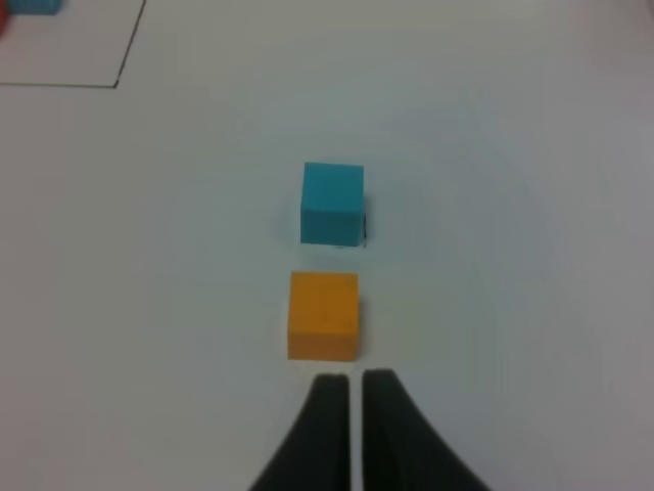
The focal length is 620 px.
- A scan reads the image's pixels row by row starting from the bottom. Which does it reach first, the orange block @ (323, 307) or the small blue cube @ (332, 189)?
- the orange block
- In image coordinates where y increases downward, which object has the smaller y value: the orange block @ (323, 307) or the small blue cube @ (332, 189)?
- the small blue cube
